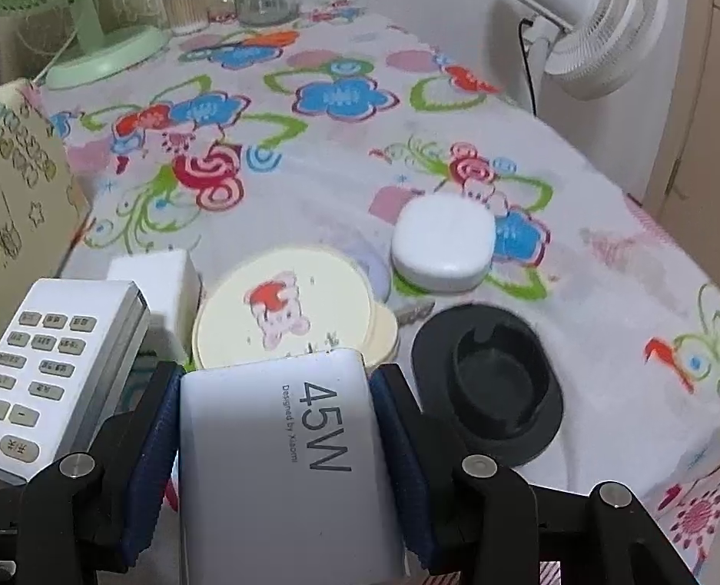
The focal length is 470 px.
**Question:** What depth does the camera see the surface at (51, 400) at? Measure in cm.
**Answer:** 10.9 cm.

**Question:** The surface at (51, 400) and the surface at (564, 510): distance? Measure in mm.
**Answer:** 128 mm.

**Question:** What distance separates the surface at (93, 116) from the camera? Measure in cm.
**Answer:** 36.9 cm.

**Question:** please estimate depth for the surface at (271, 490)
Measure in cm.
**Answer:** 8.8 cm.

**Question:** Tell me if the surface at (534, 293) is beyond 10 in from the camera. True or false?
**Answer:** False.

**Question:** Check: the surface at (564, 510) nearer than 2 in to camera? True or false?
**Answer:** False.

